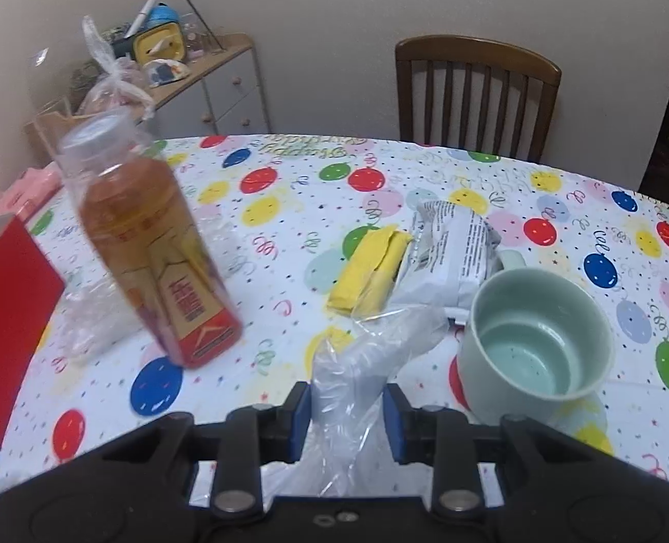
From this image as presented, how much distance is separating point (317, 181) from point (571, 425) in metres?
0.353

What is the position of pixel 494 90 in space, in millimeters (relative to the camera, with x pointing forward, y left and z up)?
(948, -452, 533)

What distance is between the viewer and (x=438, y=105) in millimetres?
1036

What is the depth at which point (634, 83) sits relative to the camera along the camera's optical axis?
0.766 m

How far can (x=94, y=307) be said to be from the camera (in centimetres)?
30.7

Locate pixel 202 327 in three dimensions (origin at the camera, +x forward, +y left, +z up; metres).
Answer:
(0.257, 0.093, -0.038)

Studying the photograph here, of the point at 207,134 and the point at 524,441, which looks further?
the point at 207,134

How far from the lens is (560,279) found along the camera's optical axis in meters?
0.206

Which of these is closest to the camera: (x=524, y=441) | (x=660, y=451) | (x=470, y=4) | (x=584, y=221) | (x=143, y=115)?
(x=524, y=441)

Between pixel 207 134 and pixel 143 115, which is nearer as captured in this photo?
pixel 143 115

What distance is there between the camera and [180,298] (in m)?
0.232

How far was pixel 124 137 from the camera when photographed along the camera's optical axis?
6.76 inches

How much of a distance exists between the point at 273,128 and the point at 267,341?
111.7 centimetres

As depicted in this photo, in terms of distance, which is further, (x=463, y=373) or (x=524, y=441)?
(x=463, y=373)

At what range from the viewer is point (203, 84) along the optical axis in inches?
32.95

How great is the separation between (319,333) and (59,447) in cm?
24.4

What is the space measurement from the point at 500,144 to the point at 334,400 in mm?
1116

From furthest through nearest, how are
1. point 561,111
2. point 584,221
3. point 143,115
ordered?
point 561,111 → point 143,115 → point 584,221

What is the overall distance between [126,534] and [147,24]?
4.079ft

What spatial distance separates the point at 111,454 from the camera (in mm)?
65

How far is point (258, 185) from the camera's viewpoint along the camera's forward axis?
1.450 feet

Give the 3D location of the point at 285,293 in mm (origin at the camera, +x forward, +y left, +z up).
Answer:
(321, 41, -18)

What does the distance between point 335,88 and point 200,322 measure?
3.417 feet
